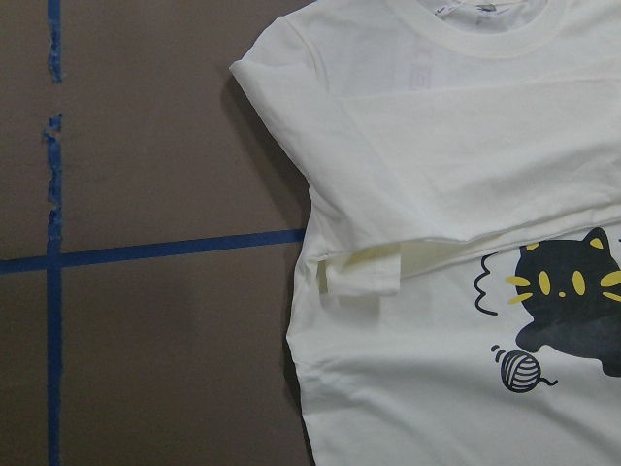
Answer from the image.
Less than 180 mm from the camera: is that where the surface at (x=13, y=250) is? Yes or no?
No

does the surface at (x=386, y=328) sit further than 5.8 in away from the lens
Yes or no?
Yes

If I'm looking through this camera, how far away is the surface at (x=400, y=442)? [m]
0.317 m

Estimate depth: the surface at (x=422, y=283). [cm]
35.0 cm

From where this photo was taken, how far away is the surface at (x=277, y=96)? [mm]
357 mm

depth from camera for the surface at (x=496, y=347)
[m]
0.339 m

